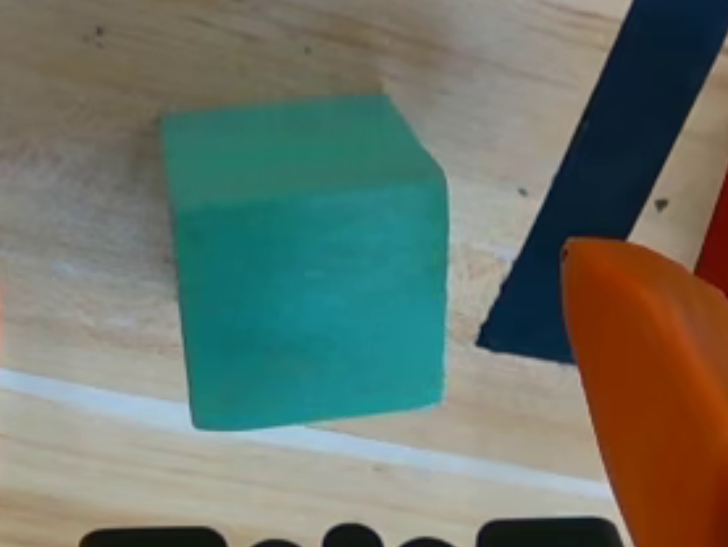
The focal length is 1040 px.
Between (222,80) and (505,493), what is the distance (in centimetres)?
11.4

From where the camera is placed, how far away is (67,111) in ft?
0.568

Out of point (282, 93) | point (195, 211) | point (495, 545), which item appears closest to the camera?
point (495, 545)

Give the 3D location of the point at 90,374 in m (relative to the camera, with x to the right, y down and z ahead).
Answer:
(-0.054, 0.020, 0.199)

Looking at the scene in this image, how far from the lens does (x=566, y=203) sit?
0.203 metres

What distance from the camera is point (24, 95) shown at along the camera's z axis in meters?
0.170

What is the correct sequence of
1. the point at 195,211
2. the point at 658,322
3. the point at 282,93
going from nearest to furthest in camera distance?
the point at 658,322 → the point at 195,211 → the point at 282,93

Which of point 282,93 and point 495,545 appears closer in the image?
point 495,545

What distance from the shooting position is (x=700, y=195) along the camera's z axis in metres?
0.209

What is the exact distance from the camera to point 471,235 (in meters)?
0.202

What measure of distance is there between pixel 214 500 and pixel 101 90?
0.307ft

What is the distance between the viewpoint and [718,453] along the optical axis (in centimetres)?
10.6

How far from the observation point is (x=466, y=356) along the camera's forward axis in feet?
0.706

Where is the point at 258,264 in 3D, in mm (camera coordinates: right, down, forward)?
(-15, -1, 149)

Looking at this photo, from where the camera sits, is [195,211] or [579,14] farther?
[579,14]

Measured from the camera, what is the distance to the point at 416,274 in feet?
0.511

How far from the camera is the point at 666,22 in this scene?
0.190 meters

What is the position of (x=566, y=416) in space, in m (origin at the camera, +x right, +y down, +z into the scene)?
(0.042, 0.030, 0.228)

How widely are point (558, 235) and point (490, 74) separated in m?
0.037

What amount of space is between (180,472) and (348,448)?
3.6 centimetres

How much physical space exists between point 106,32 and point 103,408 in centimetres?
7.7

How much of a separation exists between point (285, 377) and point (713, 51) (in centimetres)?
10.0
